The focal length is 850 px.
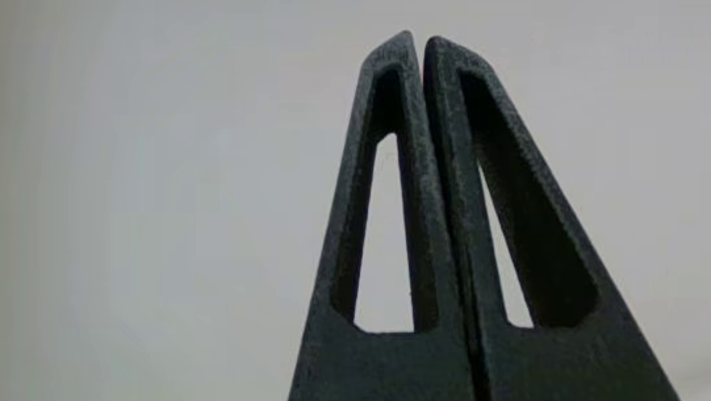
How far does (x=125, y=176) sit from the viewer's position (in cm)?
30.3

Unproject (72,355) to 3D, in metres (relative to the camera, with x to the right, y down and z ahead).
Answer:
(-0.085, 0.046, 0.263)

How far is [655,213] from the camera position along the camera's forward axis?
0.975 feet

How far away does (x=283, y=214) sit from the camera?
293 millimetres

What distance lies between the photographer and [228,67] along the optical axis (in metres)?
0.33

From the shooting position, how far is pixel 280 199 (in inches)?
11.68

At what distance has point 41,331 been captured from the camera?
0.27m

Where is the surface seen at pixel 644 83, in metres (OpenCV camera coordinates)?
(0.116, -0.047, 0.333)

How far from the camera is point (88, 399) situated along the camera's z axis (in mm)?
254

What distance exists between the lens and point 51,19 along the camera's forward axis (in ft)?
1.15

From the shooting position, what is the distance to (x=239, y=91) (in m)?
0.33

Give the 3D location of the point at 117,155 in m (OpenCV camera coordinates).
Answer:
(-0.086, -0.017, 0.309)
